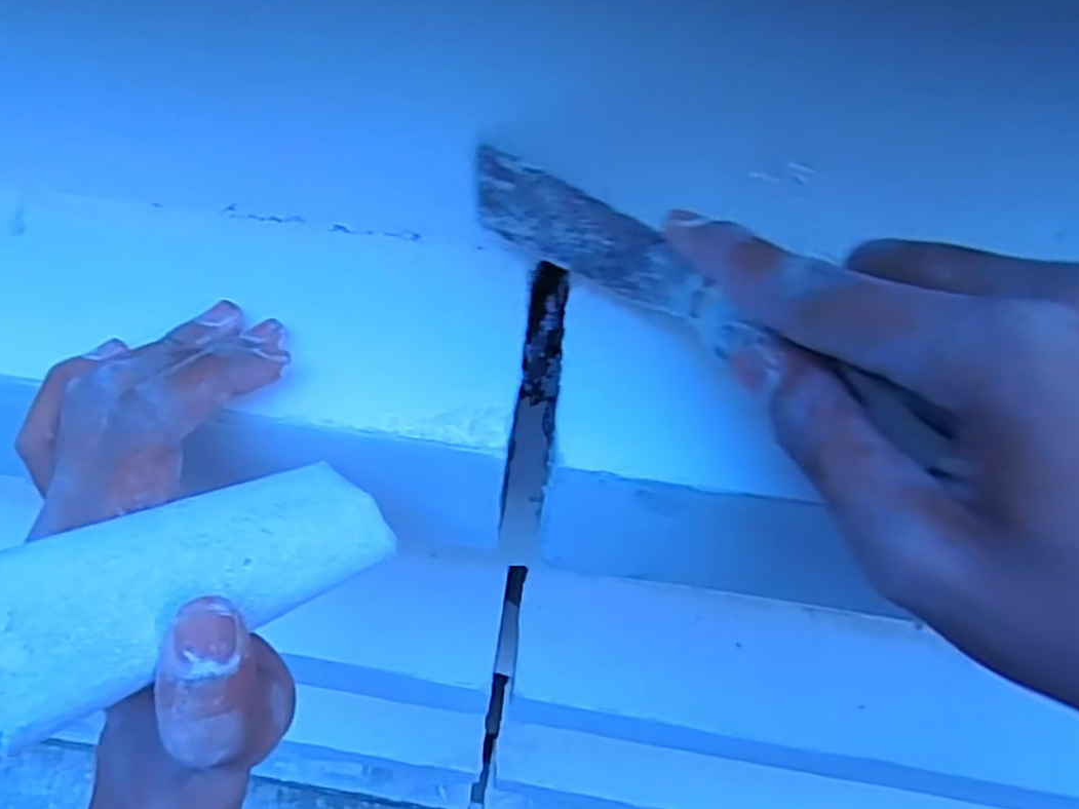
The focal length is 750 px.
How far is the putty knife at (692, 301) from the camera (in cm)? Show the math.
Edges: (479, 180), (952, 437)
Physical size parallel to the image plane ≈ 15.3 cm
Size in the image = √((952 - 479)² + (437 - 180)²) = 538 px
Depth = focal length × physical size / size in the image = 750 × 15.3 / 538 = 21.3 cm
